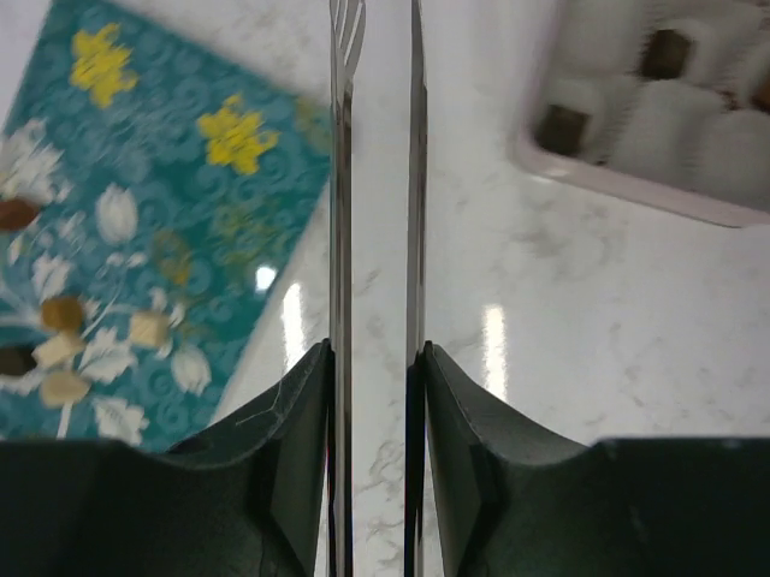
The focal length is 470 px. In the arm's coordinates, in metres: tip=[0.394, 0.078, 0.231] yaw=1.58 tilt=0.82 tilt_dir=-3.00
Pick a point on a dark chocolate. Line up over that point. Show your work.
Dark chocolate: pixel (562, 126)
Where the gripper would land: (419, 301)
Error right in the picture: about 0.100 m
Error up in the picture: about 0.121 m
Picture right, in the arm's axes = (cos(yaw), sin(yaw)) = (cos(1.58), sin(1.58)) = (-0.009, 1.000)
Picture up, in the arm's axes = (-sin(yaw), cos(yaw)) = (-1.000, -0.009)
Move = error right * picture right + error up * picture up = 0.100 * (-0.009, 1.000) + 0.121 * (-1.000, -0.009) = (-0.122, 0.099) m
New position = tip + move = (0.394, 0.078) + (-0.122, 0.099) = (0.272, 0.177) m
Length of the move = sqrt((-0.122)^2 + 0.099^2) = 0.157 m
Already lined up (within 0.02 m)? 0.157 >= 0.02, so no
